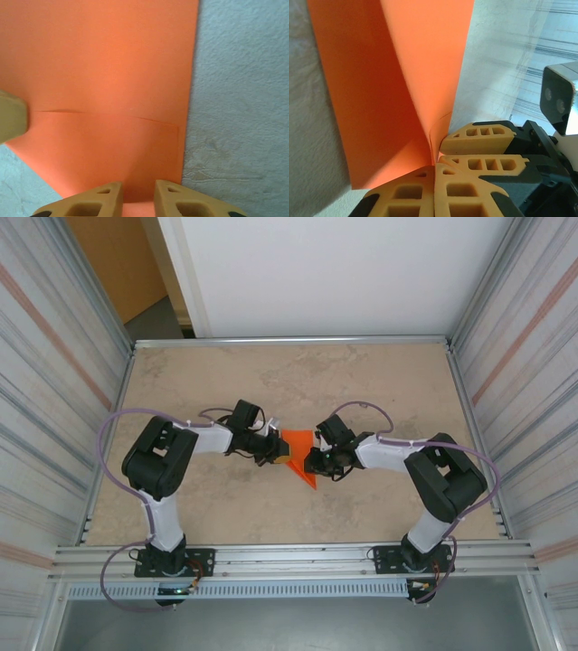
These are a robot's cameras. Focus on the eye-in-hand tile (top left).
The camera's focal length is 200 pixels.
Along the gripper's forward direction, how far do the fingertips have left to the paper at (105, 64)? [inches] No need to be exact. 1
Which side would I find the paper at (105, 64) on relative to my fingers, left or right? left
